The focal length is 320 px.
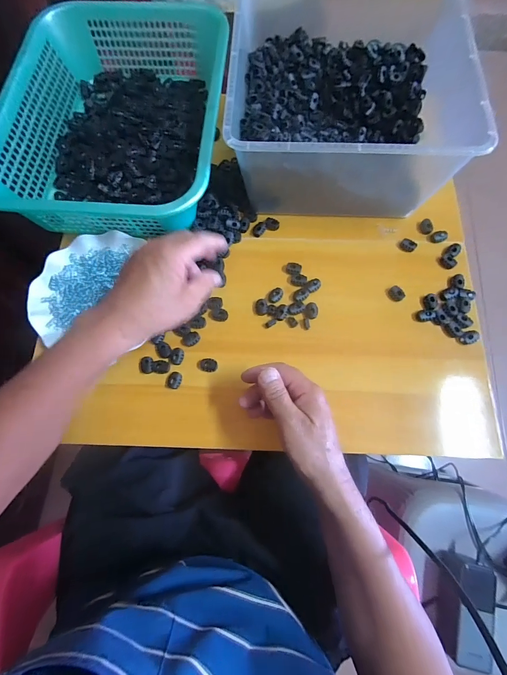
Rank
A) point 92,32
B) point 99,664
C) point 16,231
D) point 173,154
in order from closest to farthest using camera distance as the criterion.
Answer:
point 99,664
point 173,154
point 92,32
point 16,231

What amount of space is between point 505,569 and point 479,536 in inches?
2.14

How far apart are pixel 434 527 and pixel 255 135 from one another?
2.202 feet

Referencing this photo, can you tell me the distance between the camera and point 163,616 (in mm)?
289

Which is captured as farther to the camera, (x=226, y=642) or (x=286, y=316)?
(x=286, y=316)

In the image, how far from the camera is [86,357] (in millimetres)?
283

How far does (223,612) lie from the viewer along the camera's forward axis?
319 mm

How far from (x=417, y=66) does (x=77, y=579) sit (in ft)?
2.800

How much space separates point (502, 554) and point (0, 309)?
95.5 cm

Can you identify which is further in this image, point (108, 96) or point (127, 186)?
point (108, 96)

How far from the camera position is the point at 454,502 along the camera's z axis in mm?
554

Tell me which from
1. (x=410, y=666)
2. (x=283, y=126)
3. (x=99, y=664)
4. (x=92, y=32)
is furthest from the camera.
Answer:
(x=92, y=32)

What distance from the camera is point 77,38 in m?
0.527

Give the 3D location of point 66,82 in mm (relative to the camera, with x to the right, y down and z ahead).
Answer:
(-311, -425, 536)

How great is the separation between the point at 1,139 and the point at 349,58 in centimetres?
51.1

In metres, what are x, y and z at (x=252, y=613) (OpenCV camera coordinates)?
(-0.001, 0.279, 0.325)

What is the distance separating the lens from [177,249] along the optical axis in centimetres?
29.8

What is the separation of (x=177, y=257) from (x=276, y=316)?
0.583ft

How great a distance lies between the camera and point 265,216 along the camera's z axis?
0.483 metres

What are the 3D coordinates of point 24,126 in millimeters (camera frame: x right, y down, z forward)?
(-330, -305, 464)

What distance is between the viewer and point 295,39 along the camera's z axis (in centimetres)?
48.0

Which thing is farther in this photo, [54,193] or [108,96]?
[108,96]

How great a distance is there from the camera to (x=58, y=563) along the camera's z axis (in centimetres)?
43.4
